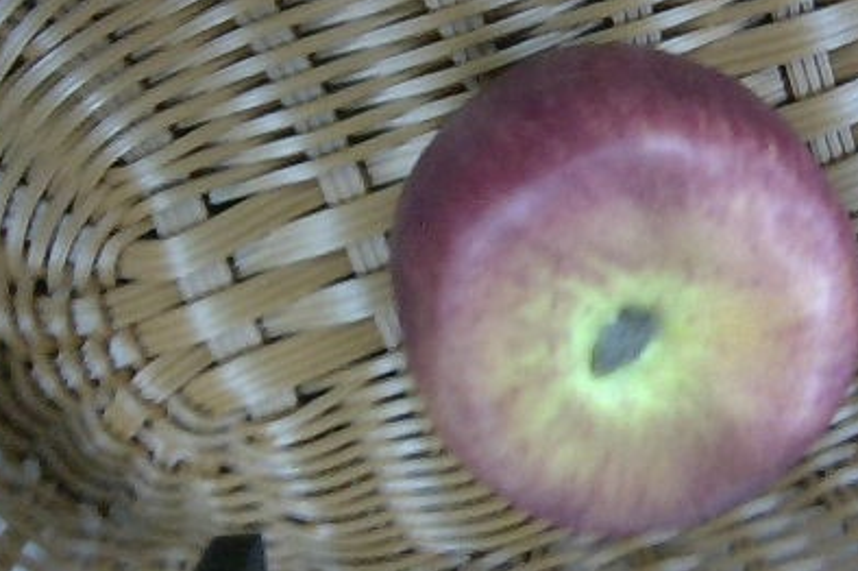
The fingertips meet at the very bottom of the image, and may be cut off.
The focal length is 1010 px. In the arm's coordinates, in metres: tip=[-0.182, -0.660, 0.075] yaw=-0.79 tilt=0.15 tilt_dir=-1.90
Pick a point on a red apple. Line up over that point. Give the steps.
Red apple: pixel (628, 264)
Going straight down, the gripper lands at: (528, 381)
Offset right in the image ~ 0.007 m
Offset up in the image ~ 0.050 m
Image right, in the arm's axes = (cos(yaw), sin(yaw)) = (cos(-0.79), sin(-0.79)) = (0.704, -0.710)
Image up, in the arm's axes = (-sin(yaw), cos(yaw)) = (0.710, 0.704)
Move = offset right * image right + offset up * image up = 0.007 * (0.704, -0.710) + 0.050 * (0.710, 0.704) = (0.040, 0.030) m
Target = tip + move = (-0.182, -0.660) + (0.040, 0.030) = (-0.142, -0.630) m
Distance to move = sqrt(0.040**2 + 0.030**2) = 0.050 m
Lined up before the move (within 0.02 m)? 0.050 >= 0.02, so no
